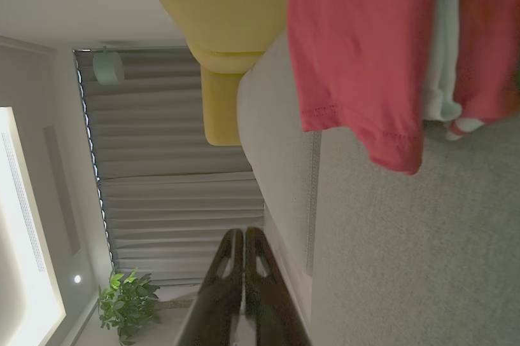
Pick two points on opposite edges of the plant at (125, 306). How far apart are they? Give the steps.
Actual size ≈ 70.2 cm
Edges: (101, 327), (153, 285)
Size in the image = √((153 - 101)² + (327 - 285)²) = 67 px
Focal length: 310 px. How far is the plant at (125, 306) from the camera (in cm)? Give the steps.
Distance from the camera = focal length × actual size / size in the image = 310 × 70.2 / 67 = 324.8 cm
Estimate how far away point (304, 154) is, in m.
0.578
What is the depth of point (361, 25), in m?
0.157
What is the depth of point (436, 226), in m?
0.164
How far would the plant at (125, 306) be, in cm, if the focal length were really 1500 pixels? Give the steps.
Distance from the camera = focal length × actual size / size in the image = 1500 × 70.2 / 67 = 1571.6 cm
